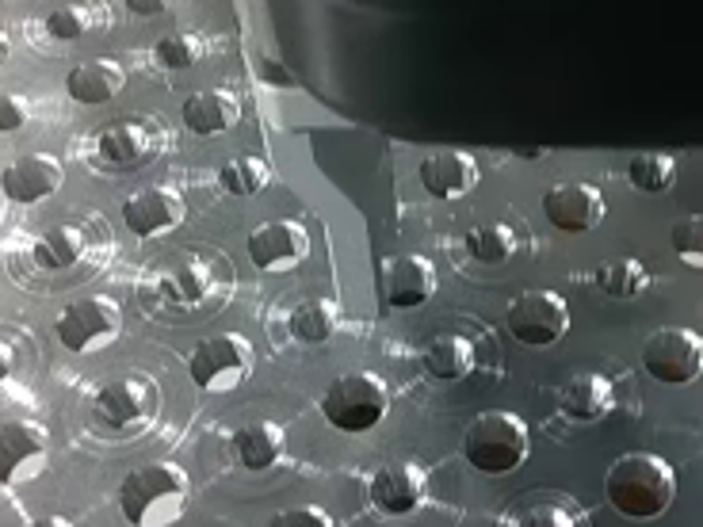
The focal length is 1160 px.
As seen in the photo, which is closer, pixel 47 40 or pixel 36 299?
pixel 36 299

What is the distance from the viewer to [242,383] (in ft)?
0.54

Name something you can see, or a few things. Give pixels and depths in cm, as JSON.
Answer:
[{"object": "bench", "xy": [66, 376], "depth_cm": 16.9}]

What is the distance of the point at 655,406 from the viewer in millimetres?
156

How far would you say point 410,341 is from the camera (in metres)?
0.17

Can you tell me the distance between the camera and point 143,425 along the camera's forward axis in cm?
16.3

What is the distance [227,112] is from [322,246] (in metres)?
0.03

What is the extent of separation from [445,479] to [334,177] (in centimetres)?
4.4

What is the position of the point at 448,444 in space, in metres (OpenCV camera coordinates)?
(0.013, 0.025, 0.157)

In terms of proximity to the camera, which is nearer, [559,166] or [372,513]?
[372,513]

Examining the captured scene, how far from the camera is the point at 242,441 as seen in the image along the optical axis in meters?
0.16

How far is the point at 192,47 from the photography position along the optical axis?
0.20 metres

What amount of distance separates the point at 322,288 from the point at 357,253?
0.061 feet

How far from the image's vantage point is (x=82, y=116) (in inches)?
7.58

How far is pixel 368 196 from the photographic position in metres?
0.15

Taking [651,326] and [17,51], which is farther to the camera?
[17,51]

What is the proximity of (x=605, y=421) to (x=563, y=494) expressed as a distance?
0.039ft

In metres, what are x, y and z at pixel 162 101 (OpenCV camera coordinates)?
(-0.030, -0.026, 0.192)
